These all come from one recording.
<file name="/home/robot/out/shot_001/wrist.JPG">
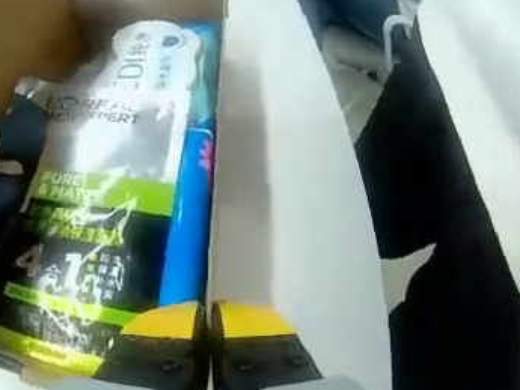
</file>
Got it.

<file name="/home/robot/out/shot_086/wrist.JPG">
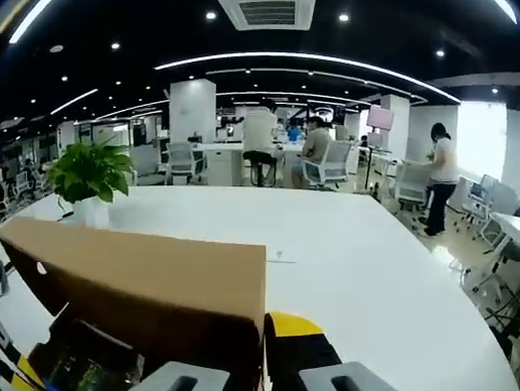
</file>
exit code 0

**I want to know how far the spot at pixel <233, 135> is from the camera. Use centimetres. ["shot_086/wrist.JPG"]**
570.7 centimeters.

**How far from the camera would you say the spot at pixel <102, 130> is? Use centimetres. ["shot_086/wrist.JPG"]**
485.2 centimeters.

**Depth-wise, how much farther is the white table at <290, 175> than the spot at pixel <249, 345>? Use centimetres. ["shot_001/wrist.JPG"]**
15.0 centimeters.

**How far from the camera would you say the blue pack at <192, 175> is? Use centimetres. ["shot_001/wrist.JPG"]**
15.6 centimeters.

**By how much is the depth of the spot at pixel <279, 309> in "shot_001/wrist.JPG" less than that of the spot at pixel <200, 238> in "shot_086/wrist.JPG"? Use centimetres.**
39.6 centimeters.

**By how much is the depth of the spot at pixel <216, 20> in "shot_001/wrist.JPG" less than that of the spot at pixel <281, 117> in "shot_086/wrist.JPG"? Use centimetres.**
523.0 centimeters.

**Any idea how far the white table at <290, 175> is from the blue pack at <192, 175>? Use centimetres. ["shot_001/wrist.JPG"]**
9.9 centimeters.

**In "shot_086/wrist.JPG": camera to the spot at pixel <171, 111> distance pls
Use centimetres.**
520.4 centimeters.

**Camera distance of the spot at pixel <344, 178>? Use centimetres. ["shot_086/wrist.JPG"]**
270.5 centimeters.

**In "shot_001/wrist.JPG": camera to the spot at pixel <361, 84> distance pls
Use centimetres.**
134.8 centimeters.

